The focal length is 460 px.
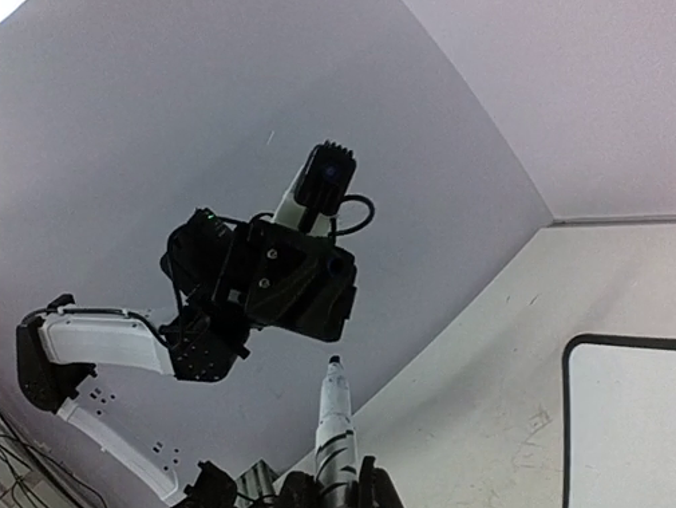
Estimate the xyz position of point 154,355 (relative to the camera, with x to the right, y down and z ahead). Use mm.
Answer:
(-181, 100, 425)

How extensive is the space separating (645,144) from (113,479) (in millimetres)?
1039

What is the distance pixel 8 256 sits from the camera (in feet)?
2.09

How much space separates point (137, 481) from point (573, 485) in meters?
0.73

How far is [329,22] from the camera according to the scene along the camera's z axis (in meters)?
0.78

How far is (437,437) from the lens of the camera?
1.872ft

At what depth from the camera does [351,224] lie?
79.0cm

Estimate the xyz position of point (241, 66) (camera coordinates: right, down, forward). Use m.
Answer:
(-0.165, -0.322, 0.736)

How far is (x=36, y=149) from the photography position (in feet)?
2.12

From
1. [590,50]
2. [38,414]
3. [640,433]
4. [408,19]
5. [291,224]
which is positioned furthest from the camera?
[408,19]

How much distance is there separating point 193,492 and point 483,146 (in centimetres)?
78.1

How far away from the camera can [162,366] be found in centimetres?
42.4

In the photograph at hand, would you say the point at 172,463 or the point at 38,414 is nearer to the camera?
the point at 172,463

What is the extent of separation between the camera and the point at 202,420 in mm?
732

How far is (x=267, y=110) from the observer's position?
0.75m

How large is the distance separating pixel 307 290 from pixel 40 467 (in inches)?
27.37

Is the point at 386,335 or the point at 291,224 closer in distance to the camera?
the point at 291,224

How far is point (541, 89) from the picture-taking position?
2.263ft

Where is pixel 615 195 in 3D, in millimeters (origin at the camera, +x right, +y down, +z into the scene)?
(485, -104, 704)

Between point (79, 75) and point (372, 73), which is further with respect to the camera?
point (372, 73)

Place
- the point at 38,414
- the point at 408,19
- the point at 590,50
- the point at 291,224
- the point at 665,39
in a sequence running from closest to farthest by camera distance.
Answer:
1. the point at 291,224
2. the point at 665,39
3. the point at 590,50
4. the point at 38,414
5. the point at 408,19

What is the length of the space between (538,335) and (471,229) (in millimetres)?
303

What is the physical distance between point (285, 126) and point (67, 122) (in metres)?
0.38
